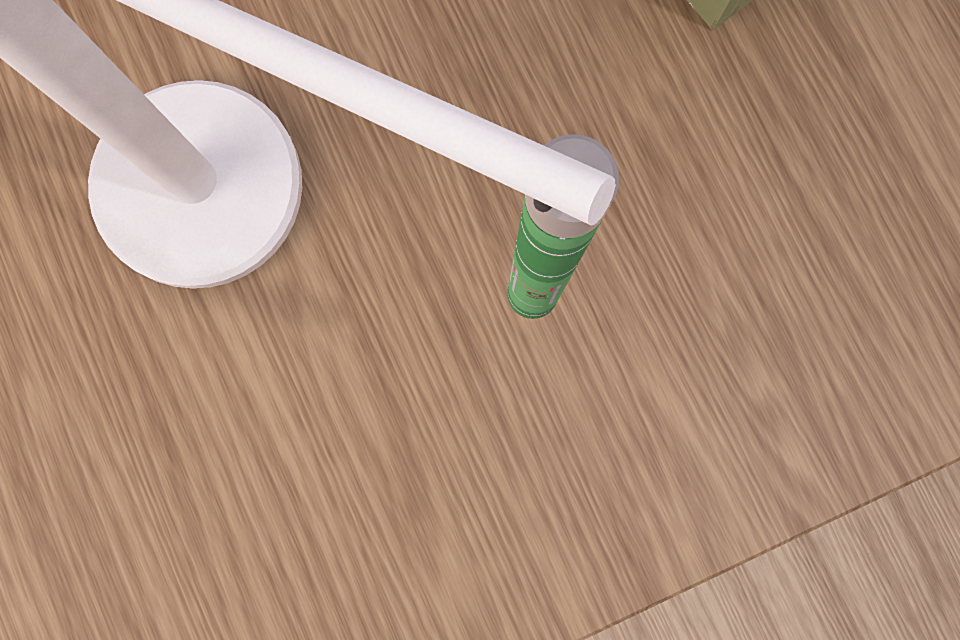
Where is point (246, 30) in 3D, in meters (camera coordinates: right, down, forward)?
(-0.038, -0.047, 0.151)

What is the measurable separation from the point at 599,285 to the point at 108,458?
256 millimetres

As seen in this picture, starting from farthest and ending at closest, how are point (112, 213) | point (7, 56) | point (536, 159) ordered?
1. point (112, 213)
2. point (7, 56)
3. point (536, 159)

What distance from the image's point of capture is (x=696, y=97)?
0.484m

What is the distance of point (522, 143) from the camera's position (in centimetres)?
13.3

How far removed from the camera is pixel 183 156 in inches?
16.30

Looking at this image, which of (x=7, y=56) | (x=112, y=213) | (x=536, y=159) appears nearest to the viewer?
(x=536, y=159)

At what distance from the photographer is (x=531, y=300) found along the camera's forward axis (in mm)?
229

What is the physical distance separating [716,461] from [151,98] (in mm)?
332

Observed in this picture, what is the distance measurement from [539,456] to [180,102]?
0.250m

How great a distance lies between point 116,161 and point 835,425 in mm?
377

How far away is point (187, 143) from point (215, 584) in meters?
0.208

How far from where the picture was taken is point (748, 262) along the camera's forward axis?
47.3 cm

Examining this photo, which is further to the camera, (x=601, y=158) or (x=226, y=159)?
(x=226, y=159)

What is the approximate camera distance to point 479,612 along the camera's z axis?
451 millimetres

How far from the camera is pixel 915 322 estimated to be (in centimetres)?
46.9

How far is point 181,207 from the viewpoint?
0.462m

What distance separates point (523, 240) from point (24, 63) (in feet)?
0.648

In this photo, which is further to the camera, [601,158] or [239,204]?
[239,204]

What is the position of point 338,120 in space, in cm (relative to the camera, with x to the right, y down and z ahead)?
(-7.2, -10.2, 48.2)

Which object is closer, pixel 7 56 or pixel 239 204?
pixel 7 56

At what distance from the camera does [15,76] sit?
0.485 m

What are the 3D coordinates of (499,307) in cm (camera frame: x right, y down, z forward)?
(1.0, -0.6, 47.0)
